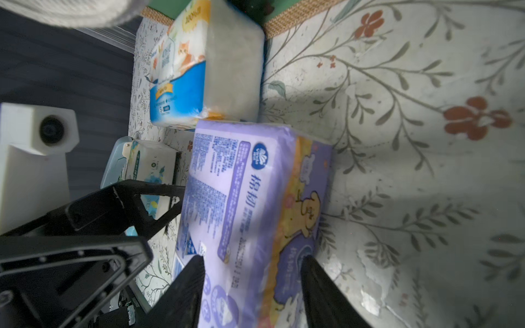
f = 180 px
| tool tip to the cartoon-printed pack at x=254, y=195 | 3.5 centimetres |
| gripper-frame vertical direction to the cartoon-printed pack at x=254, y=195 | up |
